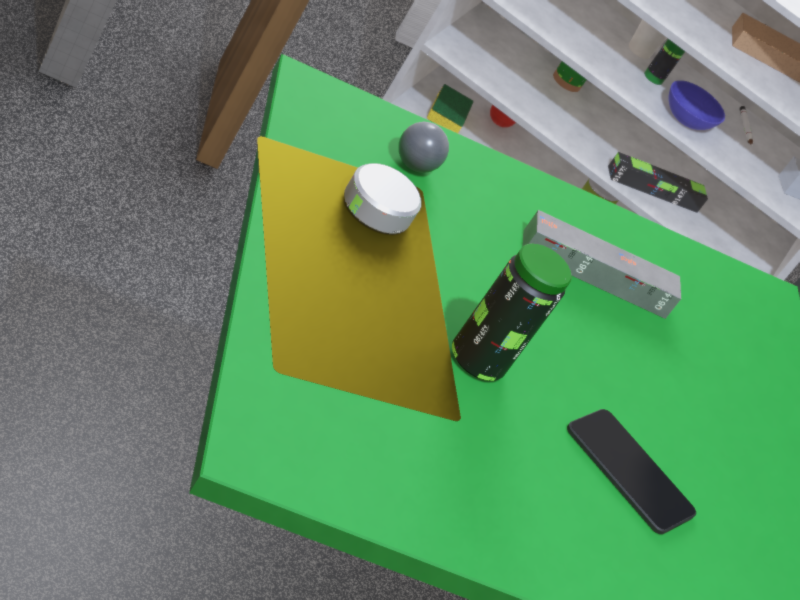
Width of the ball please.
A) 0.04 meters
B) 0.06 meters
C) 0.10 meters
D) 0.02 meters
B

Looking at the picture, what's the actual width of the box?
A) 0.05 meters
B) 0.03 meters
A

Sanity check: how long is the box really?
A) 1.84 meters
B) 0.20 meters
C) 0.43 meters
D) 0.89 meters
B

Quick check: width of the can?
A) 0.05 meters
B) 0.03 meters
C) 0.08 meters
C

